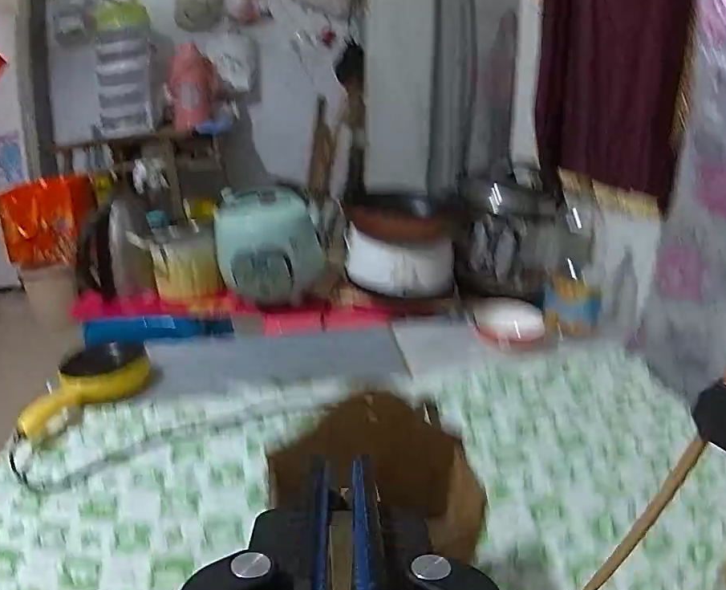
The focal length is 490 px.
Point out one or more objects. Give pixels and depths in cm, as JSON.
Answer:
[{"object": "wooden holder", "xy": [452, 482], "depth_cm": 34.2}]

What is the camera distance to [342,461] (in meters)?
0.33

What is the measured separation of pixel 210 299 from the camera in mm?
1014

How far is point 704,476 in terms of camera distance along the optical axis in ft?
1.57

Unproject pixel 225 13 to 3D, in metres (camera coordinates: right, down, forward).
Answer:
(-0.639, -1.385, 2.054)

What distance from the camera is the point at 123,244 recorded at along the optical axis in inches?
38.38

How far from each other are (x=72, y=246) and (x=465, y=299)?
1542 millimetres

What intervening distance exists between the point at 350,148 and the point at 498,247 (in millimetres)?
1558

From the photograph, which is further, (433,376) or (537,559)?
(433,376)

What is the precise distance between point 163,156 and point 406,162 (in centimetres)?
113.5

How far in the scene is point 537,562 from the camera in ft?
1.28

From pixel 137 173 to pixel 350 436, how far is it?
75.43 inches

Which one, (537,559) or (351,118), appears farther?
(351,118)

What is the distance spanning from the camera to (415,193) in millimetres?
1095

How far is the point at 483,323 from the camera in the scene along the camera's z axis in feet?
2.65

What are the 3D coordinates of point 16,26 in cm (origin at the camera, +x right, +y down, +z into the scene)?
(-154.1, -128.7, 159.6)

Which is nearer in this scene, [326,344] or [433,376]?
[433,376]

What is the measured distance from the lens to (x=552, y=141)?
1081 mm
